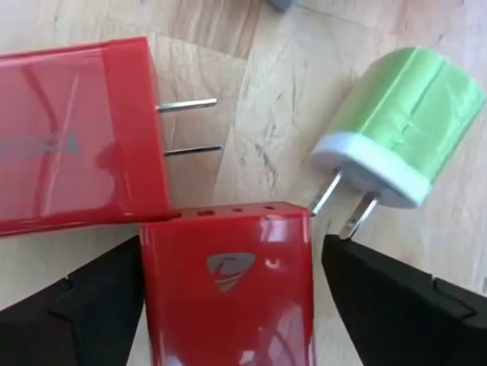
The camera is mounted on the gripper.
Q1. If the red charger were picked up and set down at the green plug, which way would it have moved across the image: left or right?
A1. Right

Q2. The red charger stays where it is. Does the green plug need to move up or down in the image to get there?
A2. Down

